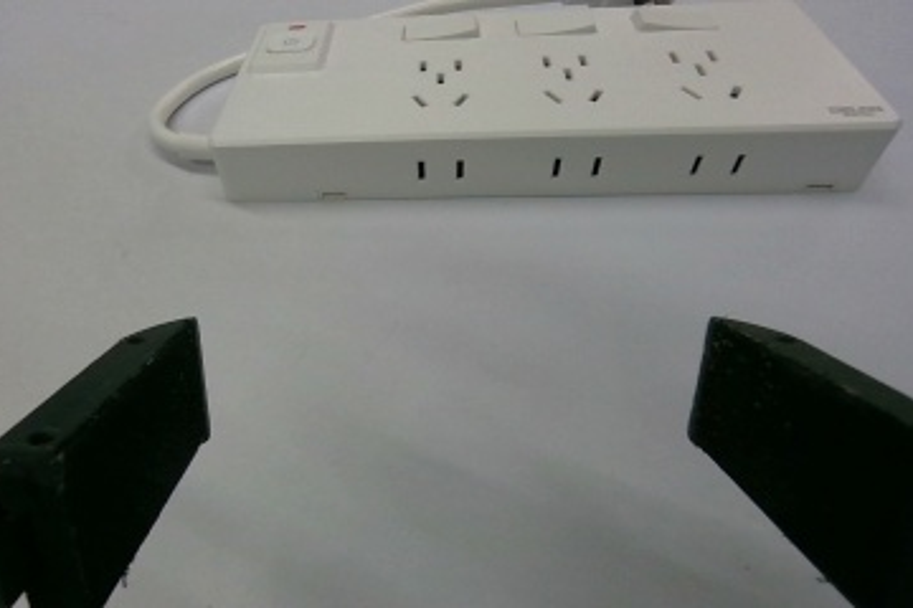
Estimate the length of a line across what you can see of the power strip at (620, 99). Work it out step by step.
True size ≈ 20.9 cm
Opposite edges: (226, 106), (878, 95)
Size in the image = √((878 - 226)² + (106 - 95)²) = 652 px
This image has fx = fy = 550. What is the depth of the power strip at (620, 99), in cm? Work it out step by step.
Depth = focal length · true size / size in the image = 550 · 20.9 / 652 = 17.6 cm
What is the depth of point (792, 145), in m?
0.167
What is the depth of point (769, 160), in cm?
17.1
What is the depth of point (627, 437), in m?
0.129
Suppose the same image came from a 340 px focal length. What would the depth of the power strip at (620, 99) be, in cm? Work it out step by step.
Depth = focal length · true size / size in the image = 340 · 20.9 / 652 = 10.9 cm
